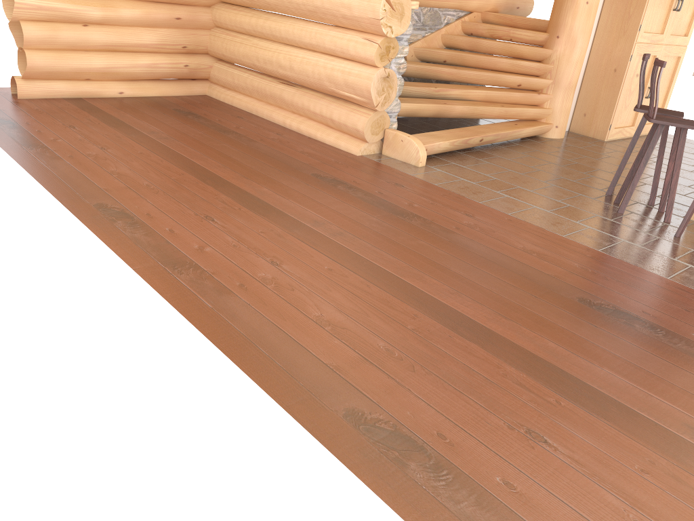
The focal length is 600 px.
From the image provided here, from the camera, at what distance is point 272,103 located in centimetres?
723

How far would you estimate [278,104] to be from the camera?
714cm

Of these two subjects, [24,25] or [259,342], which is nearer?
[259,342]

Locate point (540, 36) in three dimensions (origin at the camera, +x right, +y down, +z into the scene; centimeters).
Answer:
(255, -295, 792)

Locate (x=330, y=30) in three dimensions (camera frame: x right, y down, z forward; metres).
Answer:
(-0.17, -2.38, 6.23)

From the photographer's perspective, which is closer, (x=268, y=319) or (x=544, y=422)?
(x=544, y=422)

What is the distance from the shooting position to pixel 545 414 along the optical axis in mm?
2631

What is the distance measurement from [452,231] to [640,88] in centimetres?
255

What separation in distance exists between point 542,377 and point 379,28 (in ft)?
13.1

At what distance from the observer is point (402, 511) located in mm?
2050

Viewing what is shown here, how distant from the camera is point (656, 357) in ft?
10.4

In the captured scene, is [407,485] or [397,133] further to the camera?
[397,133]

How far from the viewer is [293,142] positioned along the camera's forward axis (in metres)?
6.37

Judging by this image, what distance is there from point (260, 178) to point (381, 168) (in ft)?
4.32

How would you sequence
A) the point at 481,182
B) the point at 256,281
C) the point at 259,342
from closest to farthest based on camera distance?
the point at 259,342 < the point at 256,281 < the point at 481,182

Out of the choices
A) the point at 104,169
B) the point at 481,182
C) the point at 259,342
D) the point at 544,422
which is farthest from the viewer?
the point at 481,182

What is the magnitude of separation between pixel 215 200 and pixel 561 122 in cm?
551

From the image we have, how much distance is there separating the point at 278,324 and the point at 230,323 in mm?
239

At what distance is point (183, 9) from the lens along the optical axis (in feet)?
24.7

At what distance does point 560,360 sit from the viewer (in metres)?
3.04

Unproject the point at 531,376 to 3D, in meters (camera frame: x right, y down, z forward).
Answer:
(0.89, 0.55, 2.89)

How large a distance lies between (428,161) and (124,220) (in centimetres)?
337

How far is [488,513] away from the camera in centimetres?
209
